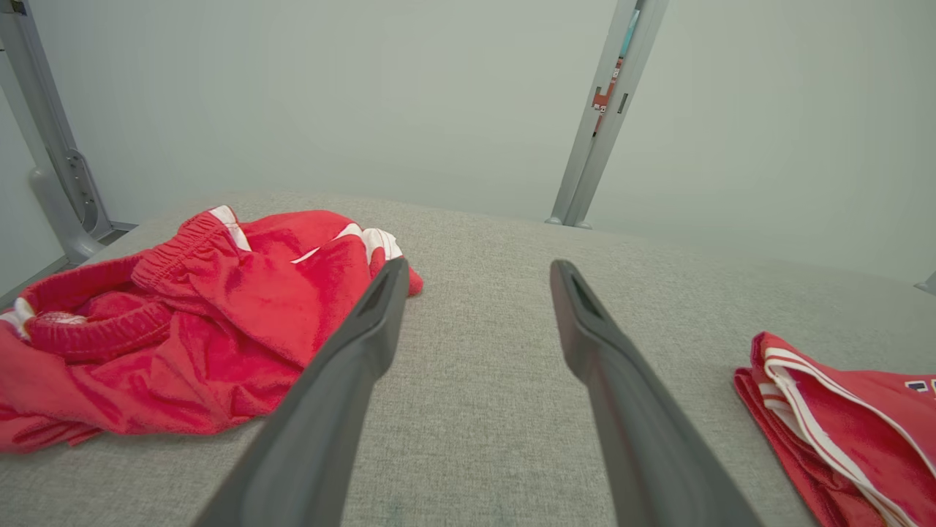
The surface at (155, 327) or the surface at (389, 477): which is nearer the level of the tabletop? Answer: The surface at (389, 477).
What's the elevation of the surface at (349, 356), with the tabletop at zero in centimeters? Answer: 12.5 centimeters.
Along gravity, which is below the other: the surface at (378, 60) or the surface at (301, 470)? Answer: The surface at (378, 60).
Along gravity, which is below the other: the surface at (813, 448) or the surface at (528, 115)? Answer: The surface at (813, 448).
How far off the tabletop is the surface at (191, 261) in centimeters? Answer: 4.5 centimeters.
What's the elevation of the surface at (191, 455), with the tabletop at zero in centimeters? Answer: 0.0 centimeters.
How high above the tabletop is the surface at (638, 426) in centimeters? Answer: 13.4 centimeters.
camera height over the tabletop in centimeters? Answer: 18.7 centimeters.
